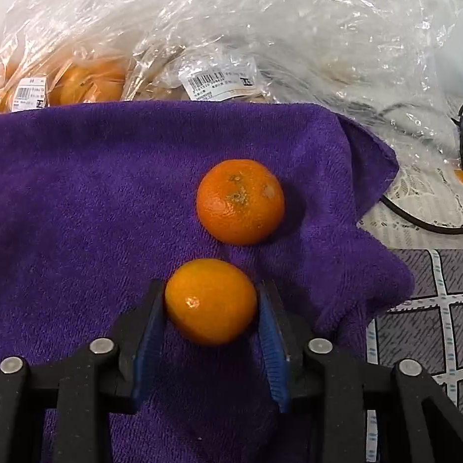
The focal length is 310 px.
For a 0.7 inches opening, is the fruit at x=211, y=299 narrow enough? no
Which would the camera see as farther away: the purple towel or the fruit at x=211, y=299? purple towel
